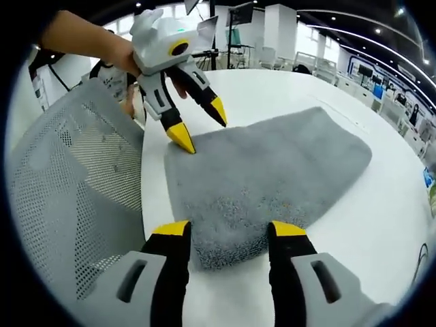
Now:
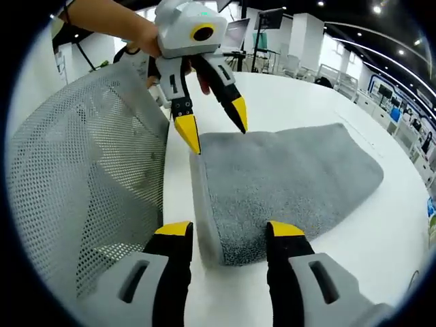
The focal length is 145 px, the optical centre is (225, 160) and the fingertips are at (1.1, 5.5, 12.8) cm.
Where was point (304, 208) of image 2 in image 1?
[284, 201]
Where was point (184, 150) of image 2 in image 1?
[160, 155]
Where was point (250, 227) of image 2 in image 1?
[224, 229]
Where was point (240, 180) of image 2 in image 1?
[214, 180]
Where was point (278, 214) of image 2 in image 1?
[254, 211]
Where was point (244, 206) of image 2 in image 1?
[217, 208]
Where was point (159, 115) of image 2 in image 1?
[134, 127]
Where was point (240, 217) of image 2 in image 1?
[213, 220]
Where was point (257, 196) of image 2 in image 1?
[230, 195]
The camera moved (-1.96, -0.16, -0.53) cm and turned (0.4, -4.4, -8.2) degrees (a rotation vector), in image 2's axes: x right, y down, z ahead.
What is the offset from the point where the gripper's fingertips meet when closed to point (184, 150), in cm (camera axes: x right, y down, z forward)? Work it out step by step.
In image 1: (160, 155)
Lens distortion: too large to triangulate
Depth ≈ 22.8 cm
Right of the camera ≈ -6.6 cm
Down from the camera ≈ -1.7 cm
Offset = (right, down, depth) − fingertips = (-6.6, -1.7, 22.8) − (1.1, 5.5, 12.8) = (-7.7, -7.2, 10.0) cm
Between the fingers? no
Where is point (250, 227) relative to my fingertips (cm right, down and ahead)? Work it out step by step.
In image 1: (224, 229)
Lens distortion: too large to triangulate
Depth ≈ 12.9 cm
Right of the camera ≈ 2.4 cm
Down from the camera ≈ 6.6 cm
Offset = (right, down, depth) − fingertips = (2.4, 6.6, 12.9) − (1.1, 5.5, 12.8) = (1.3, 1.1, 0.1) cm
Between the fingers? maybe
